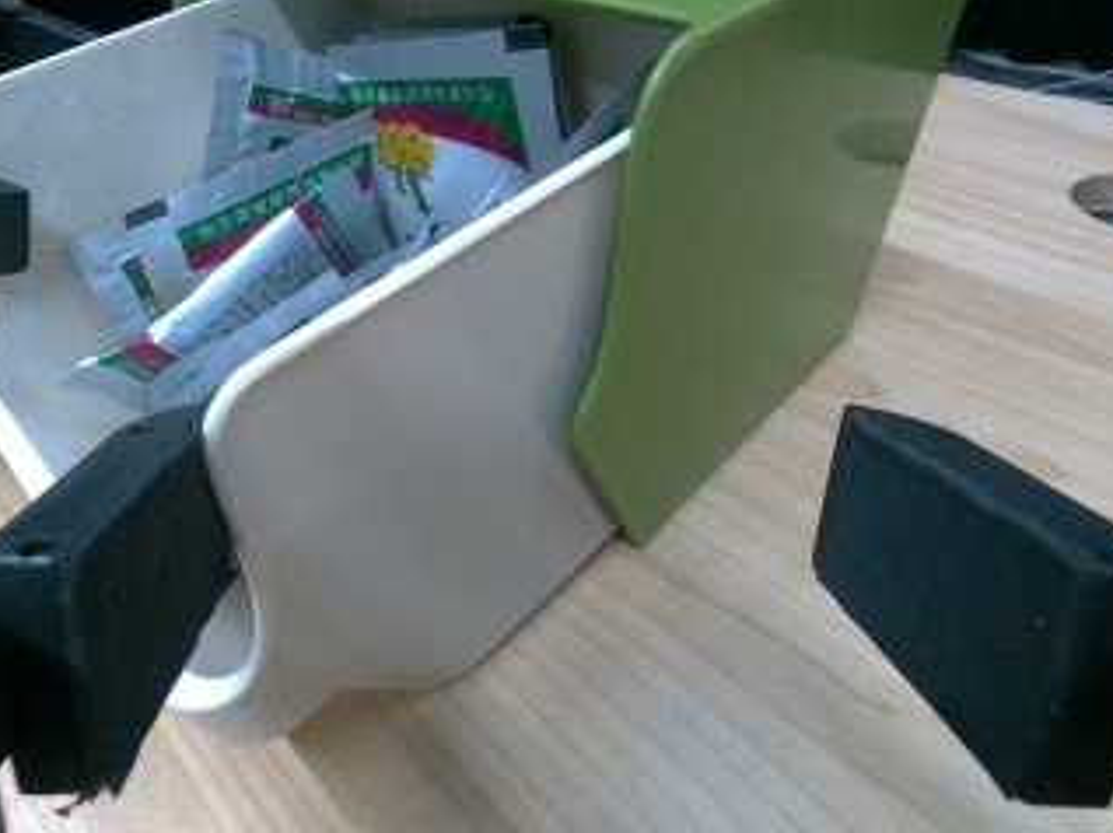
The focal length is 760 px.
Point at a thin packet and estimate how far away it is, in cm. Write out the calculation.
Location: (281, 103)
Opposite edges: (216, 104), (338, 122)
Size in pixels = √((338 - 216)² + (122 - 104)²) = 123 px
Physical size ≈ 3.1 cm
Distance = focal length · physical size / size in pixels = 760 · 3.1 / 123 = 19.2 cm
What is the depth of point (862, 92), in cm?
16.4
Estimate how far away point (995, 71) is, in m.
1.730
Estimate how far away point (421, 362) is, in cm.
9.4
